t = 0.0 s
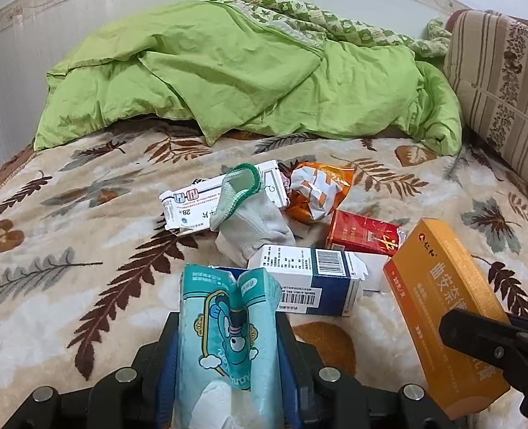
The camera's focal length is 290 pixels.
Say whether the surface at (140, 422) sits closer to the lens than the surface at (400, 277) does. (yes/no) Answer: Yes.
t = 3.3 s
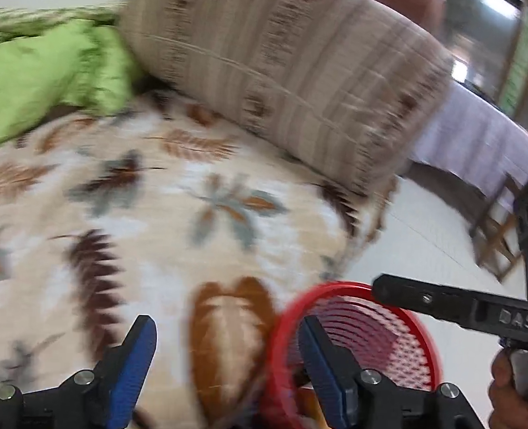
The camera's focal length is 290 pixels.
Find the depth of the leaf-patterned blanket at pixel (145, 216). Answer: 0.333 m.
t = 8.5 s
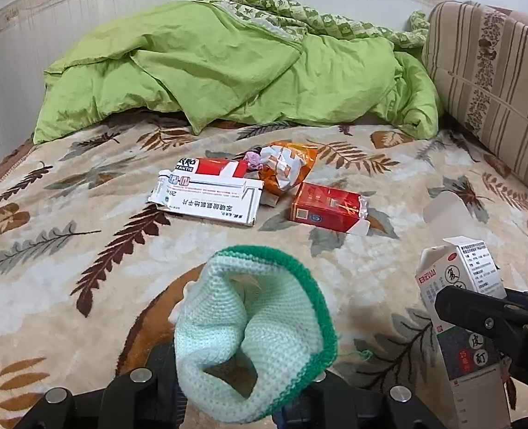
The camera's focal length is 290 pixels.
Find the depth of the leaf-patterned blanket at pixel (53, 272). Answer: 0.221 m.
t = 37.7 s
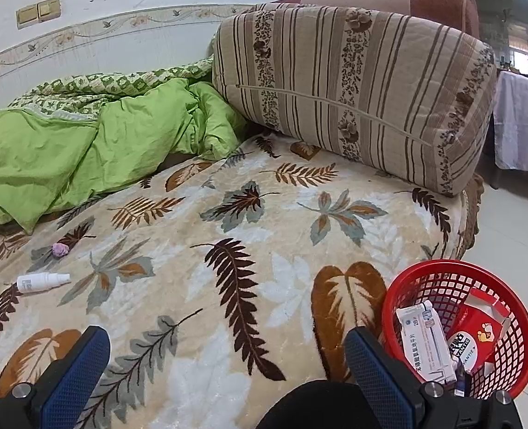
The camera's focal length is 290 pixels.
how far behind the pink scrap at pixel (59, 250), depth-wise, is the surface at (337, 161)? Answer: 0.262 m.
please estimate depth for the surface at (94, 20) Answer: 0.744 m.
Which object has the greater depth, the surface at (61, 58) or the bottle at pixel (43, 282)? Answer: The surface at (61, 58).
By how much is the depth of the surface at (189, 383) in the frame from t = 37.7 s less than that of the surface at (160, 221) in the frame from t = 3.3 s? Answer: 0.115 m.
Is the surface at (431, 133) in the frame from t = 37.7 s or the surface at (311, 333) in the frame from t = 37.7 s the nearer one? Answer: The surface at (311, 333) in the frame from t = 37.7 s.
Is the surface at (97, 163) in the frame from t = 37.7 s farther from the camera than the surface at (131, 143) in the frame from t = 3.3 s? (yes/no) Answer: Yes.
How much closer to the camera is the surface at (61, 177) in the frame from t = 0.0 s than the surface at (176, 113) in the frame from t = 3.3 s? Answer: 0.223 m.
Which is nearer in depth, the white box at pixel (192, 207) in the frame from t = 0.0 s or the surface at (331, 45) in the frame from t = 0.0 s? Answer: The white box at pixel (192, 207) in the frame from t = 0.0 s.
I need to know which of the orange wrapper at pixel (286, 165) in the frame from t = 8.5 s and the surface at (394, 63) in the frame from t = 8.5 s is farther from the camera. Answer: The surface at (394, 63) in the frame from t = 8.5 s.
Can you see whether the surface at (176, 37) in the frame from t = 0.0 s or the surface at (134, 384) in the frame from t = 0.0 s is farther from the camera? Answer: The surface at (176, 37) in the frame from t = 0.0 s.
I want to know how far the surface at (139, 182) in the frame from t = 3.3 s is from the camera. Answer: 0.389 m.
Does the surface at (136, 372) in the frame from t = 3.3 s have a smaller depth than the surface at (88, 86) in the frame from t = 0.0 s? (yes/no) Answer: Yes.
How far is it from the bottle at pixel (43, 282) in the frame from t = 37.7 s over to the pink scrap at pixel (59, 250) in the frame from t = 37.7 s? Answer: 0.100 m.
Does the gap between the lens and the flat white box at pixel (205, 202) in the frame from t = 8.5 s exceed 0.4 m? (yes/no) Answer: No.
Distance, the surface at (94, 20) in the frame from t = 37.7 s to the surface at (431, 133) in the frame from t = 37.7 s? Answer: 1.119 m.
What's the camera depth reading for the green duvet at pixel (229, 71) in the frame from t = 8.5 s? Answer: 0.540 m.
